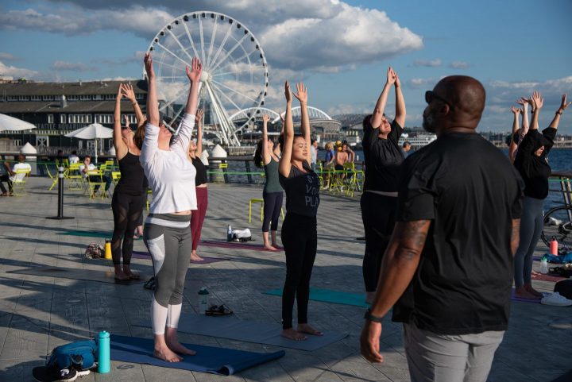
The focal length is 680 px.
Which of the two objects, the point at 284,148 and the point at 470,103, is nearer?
the point at 470,103

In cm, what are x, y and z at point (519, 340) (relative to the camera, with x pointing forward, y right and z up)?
(577, 200, -127)

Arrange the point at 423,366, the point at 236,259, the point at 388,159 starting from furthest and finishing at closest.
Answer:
the point at 236,259
the point at 388,159
the point at 423,366

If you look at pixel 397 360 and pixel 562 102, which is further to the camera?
pixel 562 102

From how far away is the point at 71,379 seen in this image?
4551 millimetres

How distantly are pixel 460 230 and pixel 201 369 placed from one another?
108 inches

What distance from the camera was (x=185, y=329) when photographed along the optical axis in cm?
600

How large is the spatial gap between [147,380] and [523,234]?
167 inches

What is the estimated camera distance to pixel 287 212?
18.9ft

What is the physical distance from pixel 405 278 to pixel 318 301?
15.4 ft

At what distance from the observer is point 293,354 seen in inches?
207

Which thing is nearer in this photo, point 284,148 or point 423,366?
point 423,366

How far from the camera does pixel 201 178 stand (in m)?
9.84

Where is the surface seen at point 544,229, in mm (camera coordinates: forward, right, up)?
(13414, 5128, -772)

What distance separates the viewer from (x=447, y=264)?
2643 mm

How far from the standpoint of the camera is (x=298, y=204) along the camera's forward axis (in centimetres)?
563

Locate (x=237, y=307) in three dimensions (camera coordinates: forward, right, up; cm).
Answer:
(690, -49, -119)

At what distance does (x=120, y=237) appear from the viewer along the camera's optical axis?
7.92 metres

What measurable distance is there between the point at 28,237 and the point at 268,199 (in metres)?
4.81

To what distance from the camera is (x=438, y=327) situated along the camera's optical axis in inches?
104

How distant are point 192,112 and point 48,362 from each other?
2.09 m

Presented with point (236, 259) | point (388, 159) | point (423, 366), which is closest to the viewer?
point (423, 366)

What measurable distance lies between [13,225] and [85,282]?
22.5ft
